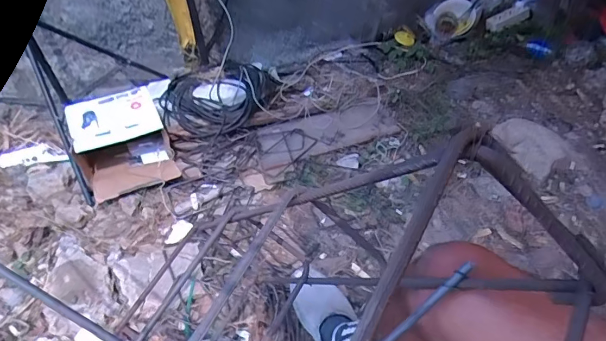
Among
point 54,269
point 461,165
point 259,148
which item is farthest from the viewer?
point 259,148

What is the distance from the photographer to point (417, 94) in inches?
50.61

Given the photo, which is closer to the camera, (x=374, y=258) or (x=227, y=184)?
(x=374, y=258)

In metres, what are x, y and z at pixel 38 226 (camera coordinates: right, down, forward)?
(-0.616, 0.131, 0.994)

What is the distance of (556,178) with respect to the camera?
1.045 metres

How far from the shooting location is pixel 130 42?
133.3cm

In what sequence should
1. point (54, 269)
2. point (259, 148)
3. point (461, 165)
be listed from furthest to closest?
point (259, 148) → point (461, 165) → point (54, 269)

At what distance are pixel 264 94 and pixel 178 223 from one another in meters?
0.505

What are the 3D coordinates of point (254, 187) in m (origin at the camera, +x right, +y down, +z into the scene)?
(-0.124, 0.043, 1.105)

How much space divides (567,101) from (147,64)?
1.308 meters

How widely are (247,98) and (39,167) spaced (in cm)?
60.3

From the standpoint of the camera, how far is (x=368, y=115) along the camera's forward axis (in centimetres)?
125.1

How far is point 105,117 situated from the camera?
1100 millimetres

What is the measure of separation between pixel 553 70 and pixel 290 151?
36.53 inches

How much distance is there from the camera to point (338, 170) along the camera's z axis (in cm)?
113.9

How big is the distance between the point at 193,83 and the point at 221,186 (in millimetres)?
438

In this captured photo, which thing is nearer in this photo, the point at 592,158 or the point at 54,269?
the point at 54,269

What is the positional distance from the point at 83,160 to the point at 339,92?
0.762 meters

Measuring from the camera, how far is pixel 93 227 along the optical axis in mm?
1008

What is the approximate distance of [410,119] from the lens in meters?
1.231

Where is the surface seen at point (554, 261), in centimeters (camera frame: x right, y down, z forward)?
(53.1, 19.2, 90.3)

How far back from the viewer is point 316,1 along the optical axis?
4.752 ft

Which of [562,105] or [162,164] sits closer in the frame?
[162,164]
